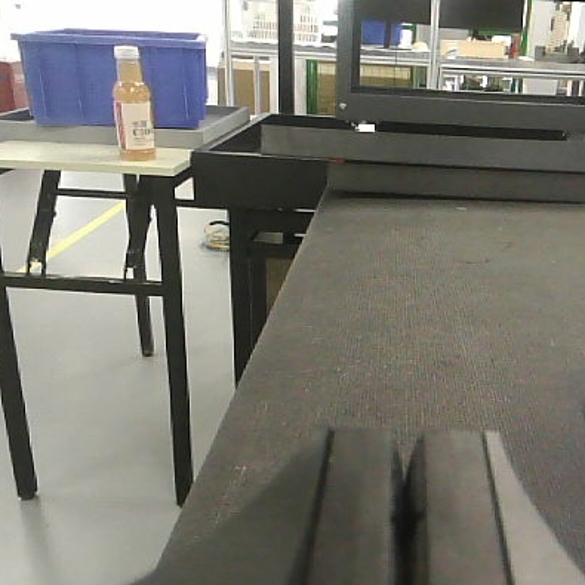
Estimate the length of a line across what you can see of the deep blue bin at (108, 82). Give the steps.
True size ≈ 16.4 cm
Opposite edges: (108, 124), (110, 31)
Apparent size = √((110 − 108)² + (124 − 31)²) = 93 px
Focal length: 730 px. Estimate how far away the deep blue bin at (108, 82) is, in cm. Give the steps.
Distance = focal length × true size / apparent size = 730 × 16.4 / 93 = 128.7 cm
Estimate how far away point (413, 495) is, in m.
0.095
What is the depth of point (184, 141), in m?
1.290
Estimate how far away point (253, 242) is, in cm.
130.2
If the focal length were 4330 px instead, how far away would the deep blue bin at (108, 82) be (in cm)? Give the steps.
Distance = focal length × true size / apparent size = 4330 × 16.4 / 93 = 763.6 cm
